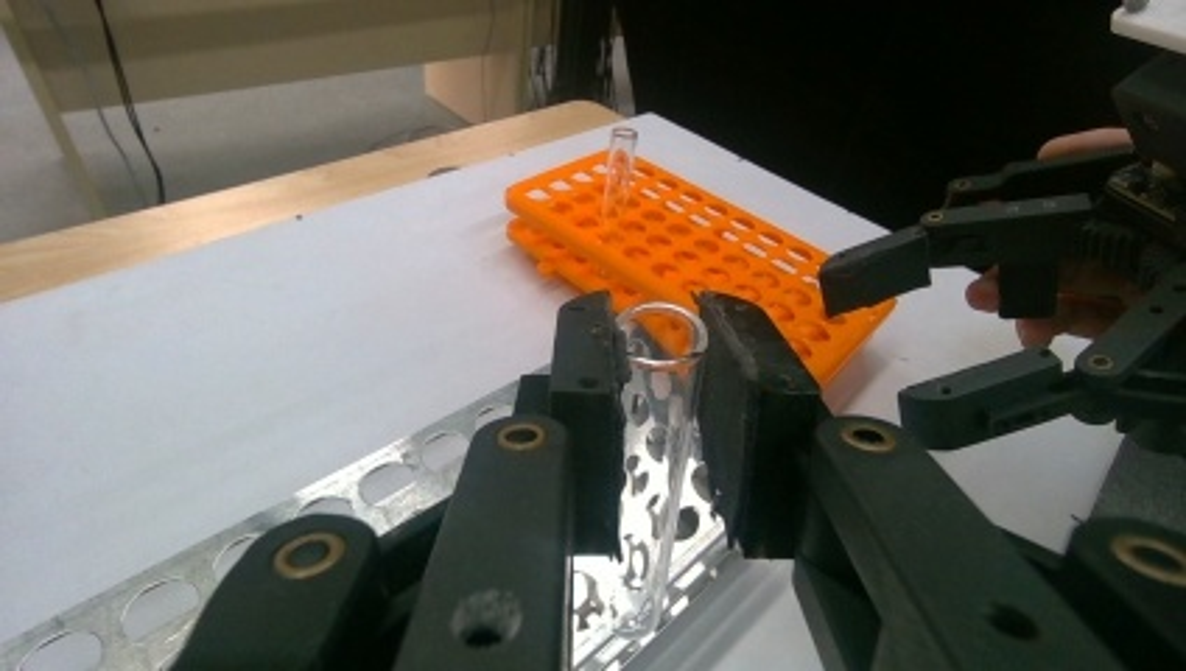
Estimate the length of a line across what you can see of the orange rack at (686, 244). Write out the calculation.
Actual span ≈ 24.4 cm
Edges: (521, 182), (859, 344)
Apparent span = √((859 − 521)² + (344 − 182)²) = 375 px
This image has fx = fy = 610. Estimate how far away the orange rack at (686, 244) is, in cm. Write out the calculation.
Depth = focal length × actual span ÷ apparent span = 610 × 24.4 ÷ 375 = 39.7 cm
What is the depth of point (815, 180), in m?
1.16
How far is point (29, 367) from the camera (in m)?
0.32
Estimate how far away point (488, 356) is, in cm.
36.4
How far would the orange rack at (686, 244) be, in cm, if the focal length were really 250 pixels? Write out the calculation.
Depth = focal length × actual span ÷ apparent span = 250 × 24.4 ÷ 375 = 16.3 cm
